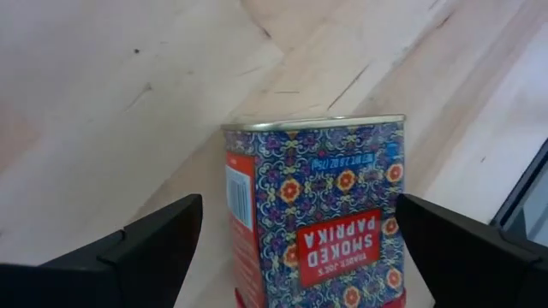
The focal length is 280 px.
Query: Measure how far the smoked paprika tin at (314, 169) is from the gripper's fingertips.
Result: Approximately 2.3 centimeters.
